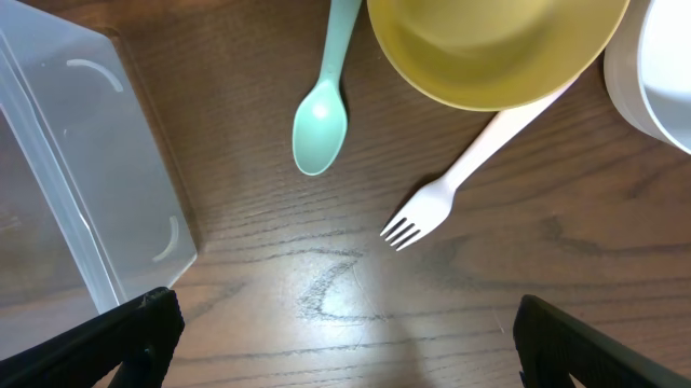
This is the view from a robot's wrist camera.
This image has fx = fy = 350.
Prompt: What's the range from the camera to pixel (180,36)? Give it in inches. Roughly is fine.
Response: 9 in.

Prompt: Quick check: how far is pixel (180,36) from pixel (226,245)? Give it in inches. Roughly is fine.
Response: 6 in.

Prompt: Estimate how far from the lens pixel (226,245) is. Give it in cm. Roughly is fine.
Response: 25 cm.

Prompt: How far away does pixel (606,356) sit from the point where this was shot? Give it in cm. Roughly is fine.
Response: 6 cm.

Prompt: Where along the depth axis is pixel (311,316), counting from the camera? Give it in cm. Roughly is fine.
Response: 26 cm.

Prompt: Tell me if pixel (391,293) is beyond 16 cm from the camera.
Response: Yep.

